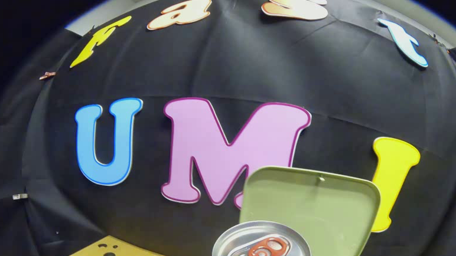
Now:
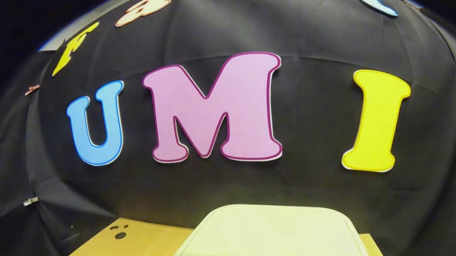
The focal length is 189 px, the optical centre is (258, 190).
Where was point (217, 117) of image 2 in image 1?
[237, 167]
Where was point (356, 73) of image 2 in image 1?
[376, 140]
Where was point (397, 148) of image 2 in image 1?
[395, 211]
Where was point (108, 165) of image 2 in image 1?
[110, 186]
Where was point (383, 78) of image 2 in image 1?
[398, 146]
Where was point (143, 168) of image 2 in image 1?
[146, 198]
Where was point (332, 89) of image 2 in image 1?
[352, 154]
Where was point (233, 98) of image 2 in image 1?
[256, 151]
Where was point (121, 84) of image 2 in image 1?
[140, 103]
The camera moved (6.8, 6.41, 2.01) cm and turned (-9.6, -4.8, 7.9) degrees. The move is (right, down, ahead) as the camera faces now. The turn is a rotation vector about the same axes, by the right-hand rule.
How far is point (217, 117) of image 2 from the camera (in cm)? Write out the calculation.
Match in image 1: (237, 167)
Lens distortion: too large to triangulate
Estimated depth ≈ 40.0 cm
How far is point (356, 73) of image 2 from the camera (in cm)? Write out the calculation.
Match in image 1: (376, 140)
Lens distortion: too large to triangulate
Estimated depth ≈ 29.8 cm
